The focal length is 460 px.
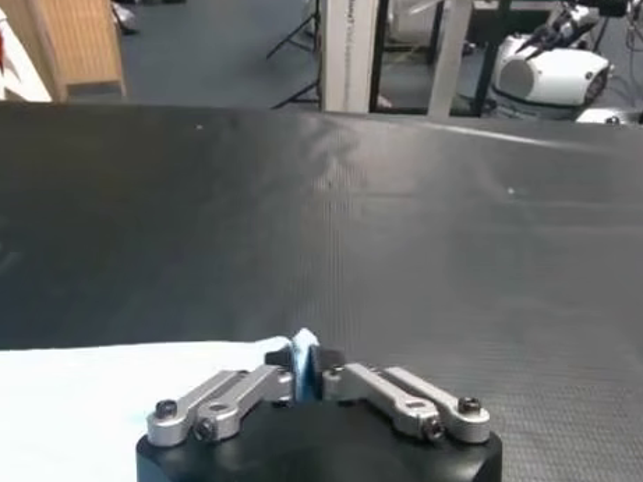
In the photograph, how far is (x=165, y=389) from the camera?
0.788 ft

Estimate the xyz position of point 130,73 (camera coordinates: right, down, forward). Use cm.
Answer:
(-121.1, -106.3, 281.4)

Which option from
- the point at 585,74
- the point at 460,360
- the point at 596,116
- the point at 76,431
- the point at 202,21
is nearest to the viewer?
the point at 76,431

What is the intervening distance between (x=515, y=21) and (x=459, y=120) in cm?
271.7

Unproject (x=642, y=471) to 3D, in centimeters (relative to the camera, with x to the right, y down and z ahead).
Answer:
(13.7, 9.9, 20.8)

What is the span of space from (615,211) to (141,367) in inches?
13.76

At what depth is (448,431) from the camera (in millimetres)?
154

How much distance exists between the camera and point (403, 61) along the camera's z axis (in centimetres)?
305.1

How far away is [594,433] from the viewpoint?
220mm

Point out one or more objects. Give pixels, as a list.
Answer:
- cloth (306,358)

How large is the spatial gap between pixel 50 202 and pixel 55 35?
93.75 inches

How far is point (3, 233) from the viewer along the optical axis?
309 mm

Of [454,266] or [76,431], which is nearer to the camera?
[76,431]

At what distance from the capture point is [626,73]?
2883mm

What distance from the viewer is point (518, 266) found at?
0.307 metres

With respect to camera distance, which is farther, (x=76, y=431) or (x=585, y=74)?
(x=585, y=74)

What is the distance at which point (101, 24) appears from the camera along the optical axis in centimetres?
223.1

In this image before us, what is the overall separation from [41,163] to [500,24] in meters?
1.993
